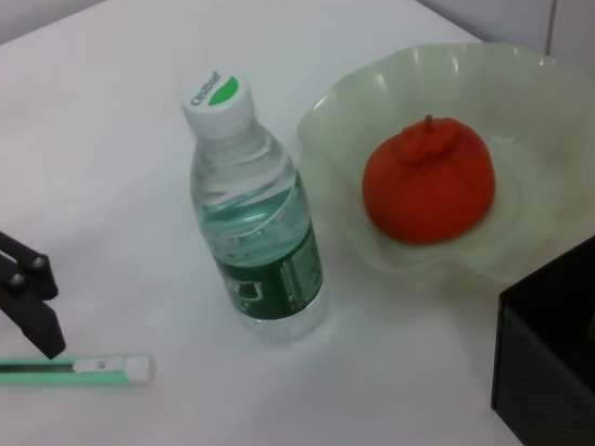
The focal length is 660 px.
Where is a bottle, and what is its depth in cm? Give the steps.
Pixel: (257, 242)
Endpoints: (199, 223), (303, 189)
Span in pixels = √((303 - 199)² + (223 - 189)²) = 109 px
True span ≈ 5.7 cm
Distance from the camera = focal length × true span / span in pixels = 660 × 5.7 / 109 = 34.5 cm
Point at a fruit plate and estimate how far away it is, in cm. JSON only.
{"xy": [582, 111], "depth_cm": 45.1}
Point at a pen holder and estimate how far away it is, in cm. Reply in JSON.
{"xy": [582, 359], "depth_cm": 37.0}
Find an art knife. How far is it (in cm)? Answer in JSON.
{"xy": [60, 368], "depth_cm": 40.3}
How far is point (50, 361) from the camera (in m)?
0.409
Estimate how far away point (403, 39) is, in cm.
61.7
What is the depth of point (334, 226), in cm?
40.9
